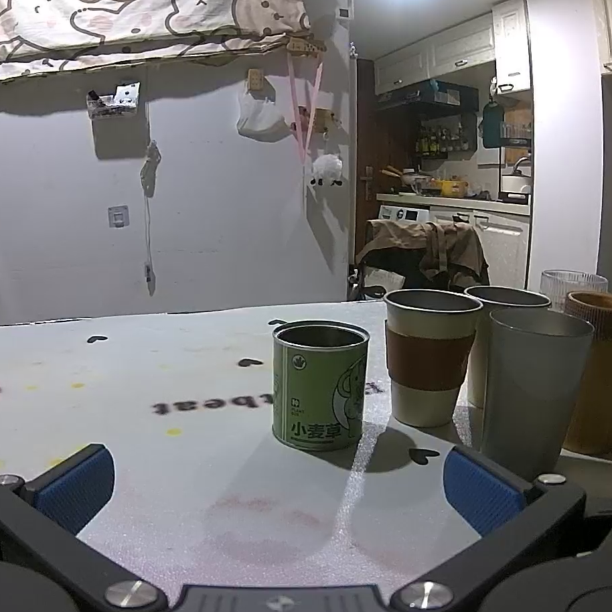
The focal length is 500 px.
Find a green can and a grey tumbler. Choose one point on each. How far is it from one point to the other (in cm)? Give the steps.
Green can: at (319, 359), depth ≈ 33.8 cm
Grey tumbler: at (538, 353), depth ≈ 27.0 cm
Offset across the image ≈ 12.9 cm
Depth offset = 33.8 - 27.0 = 6.8 cm
Distance = sqrt(offset across the image^2 + depth offset^2) = sqrt(12.9^2 + 6.8^2) = 14.6 cm
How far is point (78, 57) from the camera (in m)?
1.050
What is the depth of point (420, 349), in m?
0.367
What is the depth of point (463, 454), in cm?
12.9
